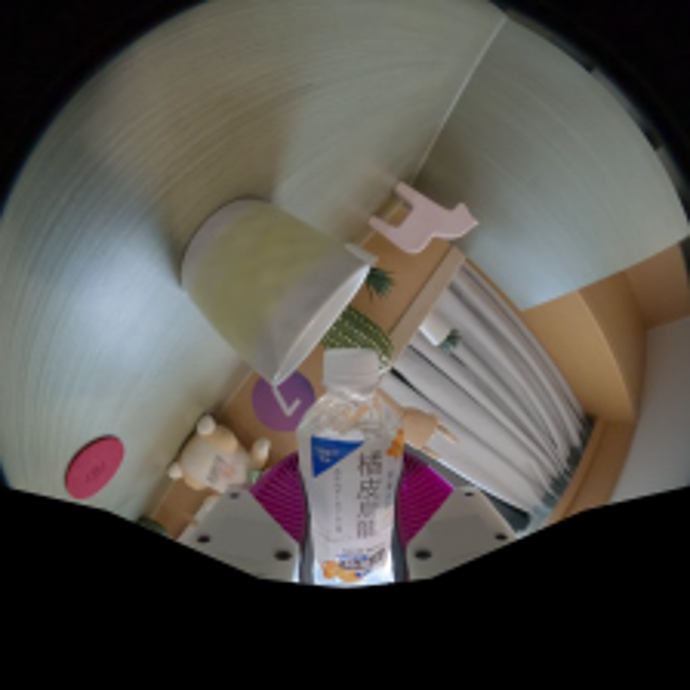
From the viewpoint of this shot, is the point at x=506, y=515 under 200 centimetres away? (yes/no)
yes

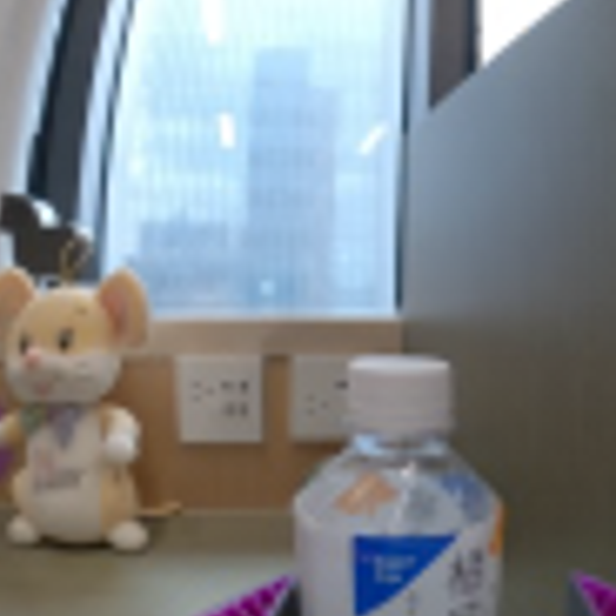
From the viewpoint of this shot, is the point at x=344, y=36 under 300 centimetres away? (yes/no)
yes

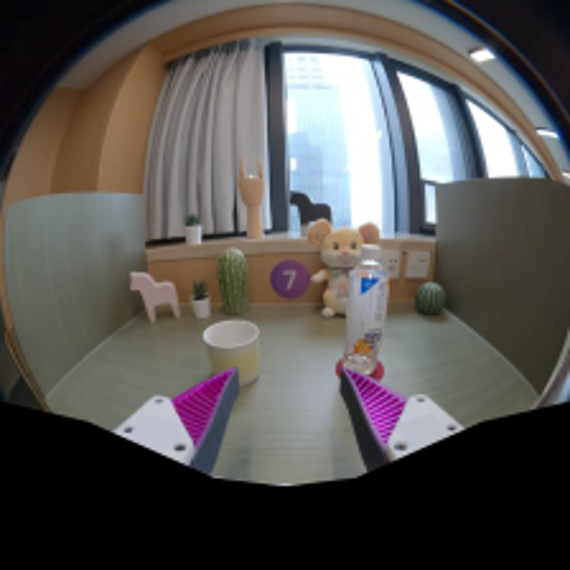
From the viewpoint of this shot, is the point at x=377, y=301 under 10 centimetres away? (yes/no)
no

